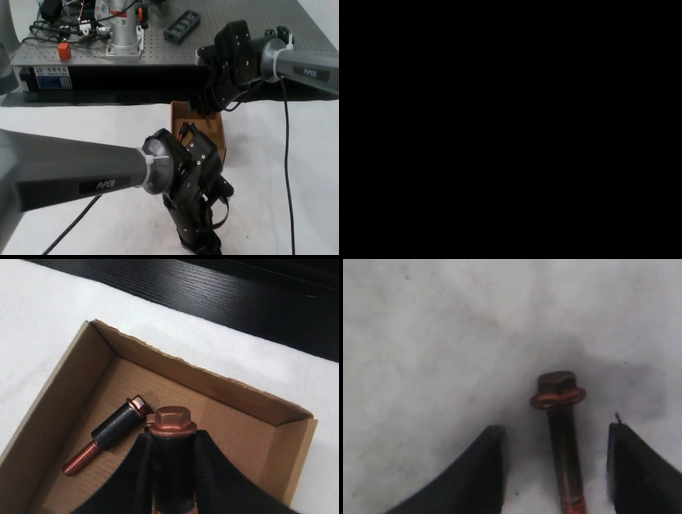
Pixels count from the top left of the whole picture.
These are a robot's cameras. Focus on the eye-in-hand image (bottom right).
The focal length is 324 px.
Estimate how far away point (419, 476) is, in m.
0.115
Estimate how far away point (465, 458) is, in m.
0.091
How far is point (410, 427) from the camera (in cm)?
11.3
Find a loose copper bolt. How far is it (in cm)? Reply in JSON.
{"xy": [560, 430], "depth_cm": 12.0}
